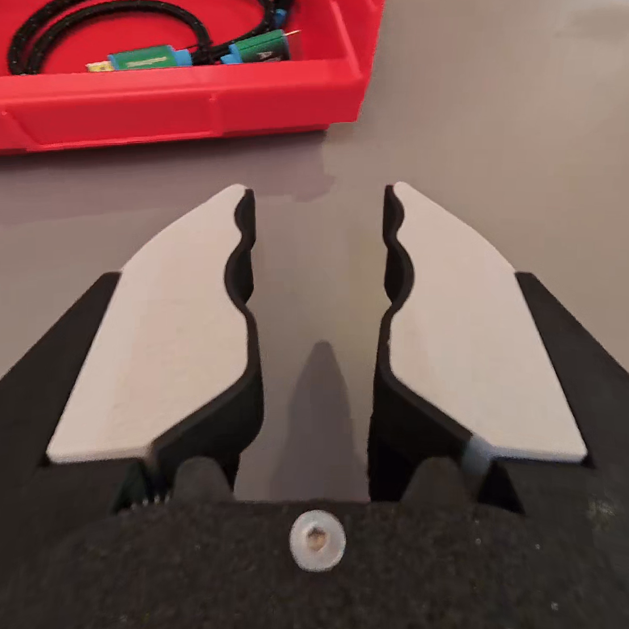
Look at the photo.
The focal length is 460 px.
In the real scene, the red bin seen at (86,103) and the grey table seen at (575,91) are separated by 26.4 cm, point to point.
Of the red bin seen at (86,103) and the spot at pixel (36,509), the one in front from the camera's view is the spot at pixel (36,509).
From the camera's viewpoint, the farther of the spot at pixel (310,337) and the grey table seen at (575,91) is the grey table seen at (575,91).
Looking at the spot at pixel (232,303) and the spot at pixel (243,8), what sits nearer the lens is the spot at pixel (232,303).
